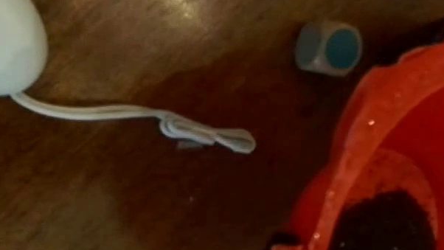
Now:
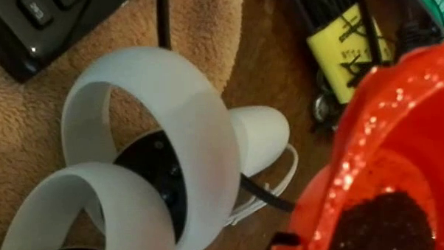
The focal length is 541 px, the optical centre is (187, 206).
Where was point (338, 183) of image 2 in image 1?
moved
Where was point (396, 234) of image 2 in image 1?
moved
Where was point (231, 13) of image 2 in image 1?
out of view
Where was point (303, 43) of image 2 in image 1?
out of view
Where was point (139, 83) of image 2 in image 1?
out of view
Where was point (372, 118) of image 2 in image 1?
moved
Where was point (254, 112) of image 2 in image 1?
out of view
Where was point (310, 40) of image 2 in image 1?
out of view
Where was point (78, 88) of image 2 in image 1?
out of view
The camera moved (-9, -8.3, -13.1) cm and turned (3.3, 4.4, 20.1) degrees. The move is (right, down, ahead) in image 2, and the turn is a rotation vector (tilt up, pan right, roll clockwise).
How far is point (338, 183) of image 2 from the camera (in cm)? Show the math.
In image 1: it moved, so can't triangulate
Depth ≈ 13.3 cm
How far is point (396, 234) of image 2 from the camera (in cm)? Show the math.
In image 1: it moved, so can't triangulate
Depth ≈ 19.1 cm
